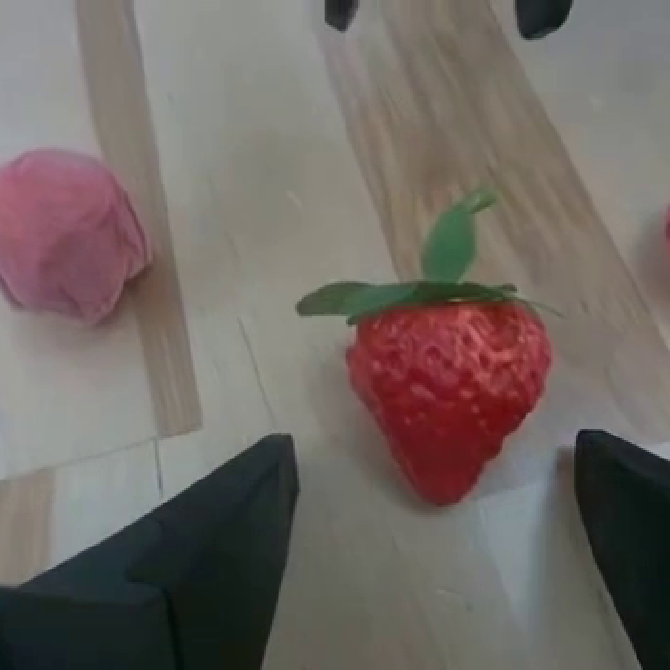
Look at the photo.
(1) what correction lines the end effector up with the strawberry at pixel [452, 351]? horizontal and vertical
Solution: right by 0.001 m and up by 0.023 m
